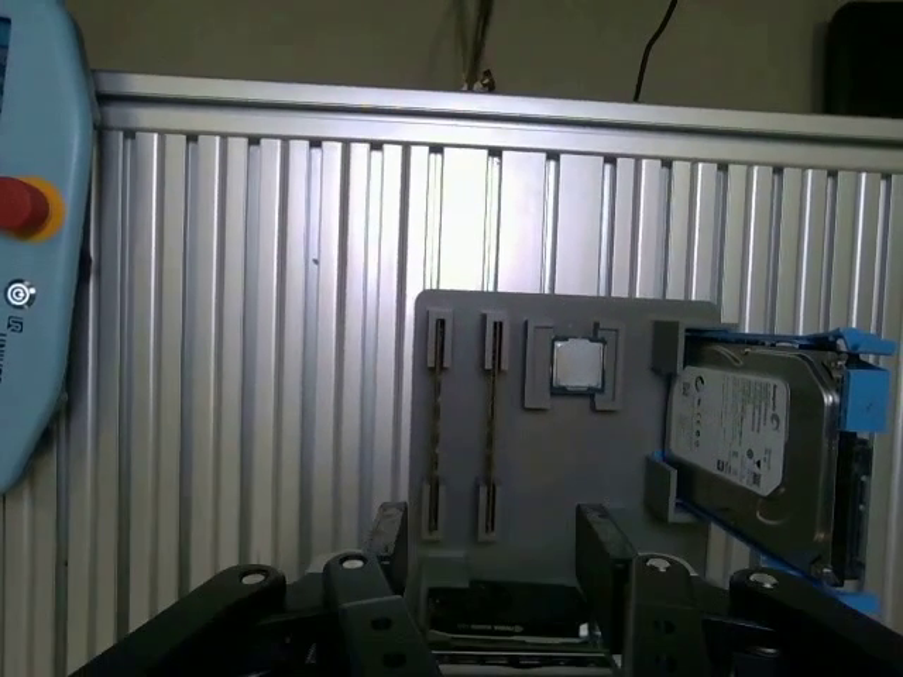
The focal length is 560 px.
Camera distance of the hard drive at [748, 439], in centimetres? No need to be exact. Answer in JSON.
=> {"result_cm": 28}
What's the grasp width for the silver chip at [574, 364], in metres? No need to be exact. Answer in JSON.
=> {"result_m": 0.03}
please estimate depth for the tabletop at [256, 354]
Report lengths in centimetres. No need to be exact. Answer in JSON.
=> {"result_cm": 37}
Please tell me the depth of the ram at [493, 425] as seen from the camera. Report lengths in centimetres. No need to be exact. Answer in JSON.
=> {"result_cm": 37}
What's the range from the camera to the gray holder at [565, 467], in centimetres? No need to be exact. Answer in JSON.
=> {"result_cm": 37}
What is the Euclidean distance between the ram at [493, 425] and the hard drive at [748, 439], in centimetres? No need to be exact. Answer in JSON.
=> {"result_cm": 15}
